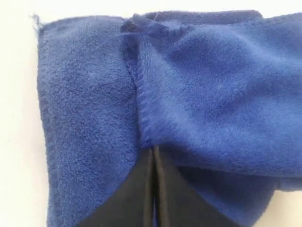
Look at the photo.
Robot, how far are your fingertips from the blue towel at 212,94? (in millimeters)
54 mm.

